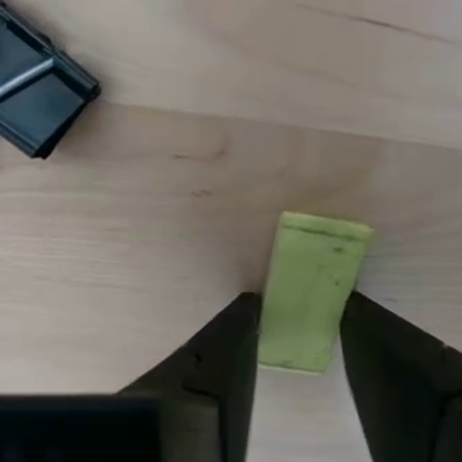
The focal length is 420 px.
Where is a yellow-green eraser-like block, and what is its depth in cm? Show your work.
Location: (311, 292)
Edges: (266, 285), (346, 302)
Size in the image = √((346 − 266)² + (302 − 285)²) = 82 px
Physical size ≈ 1.8 cm
Distance = focal length × physical size ÷ size in the image = 420 × 1.8 ÷ 82 = 9.2 cm
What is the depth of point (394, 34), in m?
0.07
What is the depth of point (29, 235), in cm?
9.4
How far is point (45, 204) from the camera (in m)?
0.09
